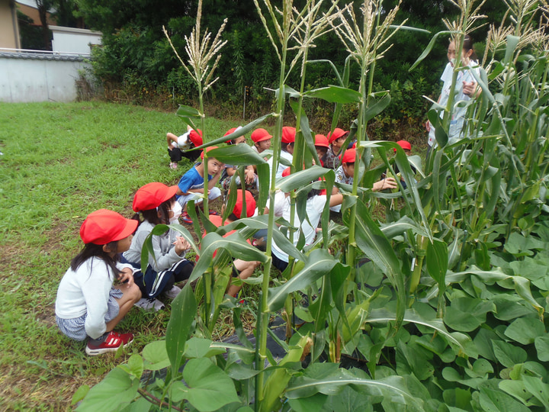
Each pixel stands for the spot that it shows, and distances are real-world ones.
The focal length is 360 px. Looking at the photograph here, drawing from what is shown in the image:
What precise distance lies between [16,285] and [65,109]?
6.51 metres

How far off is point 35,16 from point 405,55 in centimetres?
2571

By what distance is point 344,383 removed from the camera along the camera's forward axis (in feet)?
3.60

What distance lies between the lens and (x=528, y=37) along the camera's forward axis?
7.07ft

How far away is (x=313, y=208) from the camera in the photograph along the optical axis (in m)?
2.62

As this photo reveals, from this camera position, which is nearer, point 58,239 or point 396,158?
point 396,158

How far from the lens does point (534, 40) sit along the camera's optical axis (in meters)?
2.64

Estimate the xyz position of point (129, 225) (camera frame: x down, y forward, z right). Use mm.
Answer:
(115, 2104, -856)

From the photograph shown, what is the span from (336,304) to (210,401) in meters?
0.51

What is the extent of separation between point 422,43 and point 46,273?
6.80 metres

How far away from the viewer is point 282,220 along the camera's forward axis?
1404 millimetres

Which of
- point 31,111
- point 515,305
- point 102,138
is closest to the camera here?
point 515,305

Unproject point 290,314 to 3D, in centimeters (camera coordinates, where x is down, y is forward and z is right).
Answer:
(54, 178, 8)

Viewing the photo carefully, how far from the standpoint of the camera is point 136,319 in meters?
2.40

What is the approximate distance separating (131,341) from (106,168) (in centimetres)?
319

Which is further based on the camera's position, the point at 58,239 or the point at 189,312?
the point at 58,239

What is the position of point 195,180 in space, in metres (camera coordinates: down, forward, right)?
(-0.25, 3.46, -0.77)

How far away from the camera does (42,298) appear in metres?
2.54

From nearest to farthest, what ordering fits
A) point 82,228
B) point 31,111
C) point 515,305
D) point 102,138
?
point 515,305, point 82,228, point 102,138, point 31,111

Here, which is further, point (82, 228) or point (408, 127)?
point (408, 127)

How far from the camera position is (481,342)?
1560mm

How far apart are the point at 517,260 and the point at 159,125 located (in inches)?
251

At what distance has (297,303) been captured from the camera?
1793mm
